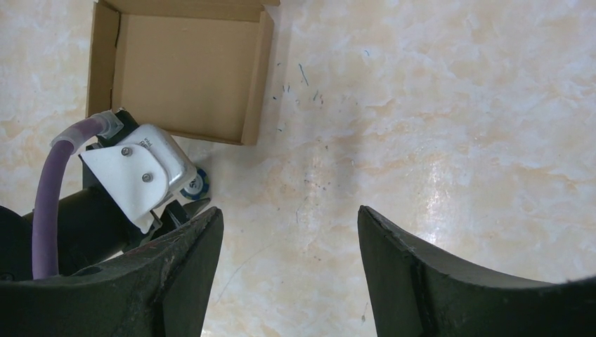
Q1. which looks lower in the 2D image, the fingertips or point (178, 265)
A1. point (178, 265)

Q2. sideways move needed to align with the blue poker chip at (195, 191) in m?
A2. left: 0.112 metres

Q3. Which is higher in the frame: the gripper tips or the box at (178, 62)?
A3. the box at (178, 62)

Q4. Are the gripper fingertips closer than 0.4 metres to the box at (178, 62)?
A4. yes

